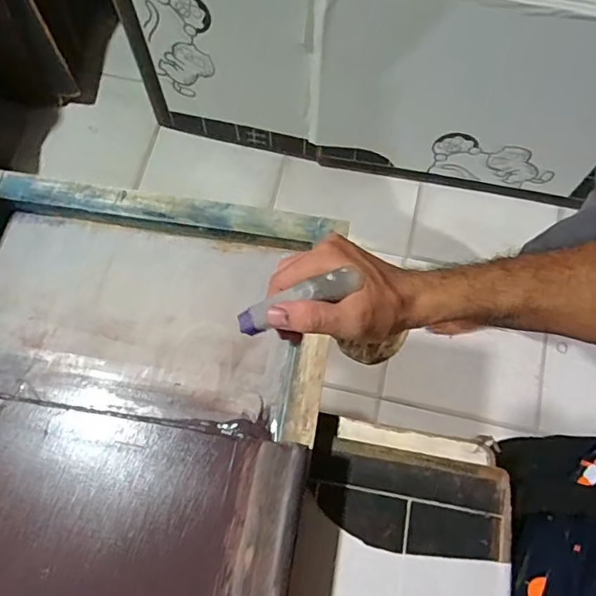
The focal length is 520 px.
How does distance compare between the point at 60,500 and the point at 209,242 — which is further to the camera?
the point at 209,242

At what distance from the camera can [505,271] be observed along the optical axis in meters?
0.387

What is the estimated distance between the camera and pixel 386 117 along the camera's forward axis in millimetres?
1307

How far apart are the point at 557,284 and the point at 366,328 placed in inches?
5.79

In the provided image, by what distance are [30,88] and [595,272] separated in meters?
1.554

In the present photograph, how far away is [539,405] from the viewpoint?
1297 millimetres

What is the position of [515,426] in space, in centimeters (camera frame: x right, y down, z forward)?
(55.0, 32.6, 130.9)

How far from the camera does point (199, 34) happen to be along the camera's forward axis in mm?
1194

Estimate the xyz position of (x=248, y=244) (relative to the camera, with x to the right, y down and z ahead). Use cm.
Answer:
(-6.2, -6.6, 64.3)

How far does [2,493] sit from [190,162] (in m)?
1.028

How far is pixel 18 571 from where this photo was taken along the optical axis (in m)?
0.542

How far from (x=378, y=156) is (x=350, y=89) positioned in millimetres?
245

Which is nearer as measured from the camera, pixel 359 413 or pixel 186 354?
pixel 186 354

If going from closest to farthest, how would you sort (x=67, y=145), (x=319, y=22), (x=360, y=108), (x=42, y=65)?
1. (x=319, y=22)
2. (x=360, y=108)
3. (x=42, y=65)
4. (x=67, y=145)

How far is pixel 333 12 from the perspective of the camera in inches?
41.12

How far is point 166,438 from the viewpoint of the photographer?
578 mm

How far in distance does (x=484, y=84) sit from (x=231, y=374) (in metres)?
0.927

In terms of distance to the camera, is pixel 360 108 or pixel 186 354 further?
pixel 360 108

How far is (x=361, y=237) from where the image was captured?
4.730 ft

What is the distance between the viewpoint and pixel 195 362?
0.609 meters

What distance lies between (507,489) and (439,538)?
0.091m

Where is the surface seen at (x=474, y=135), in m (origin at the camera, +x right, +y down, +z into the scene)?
(0.443, -0.410, 1.302)

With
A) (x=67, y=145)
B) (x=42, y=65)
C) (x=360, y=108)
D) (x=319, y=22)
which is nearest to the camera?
(x=319, y=22)
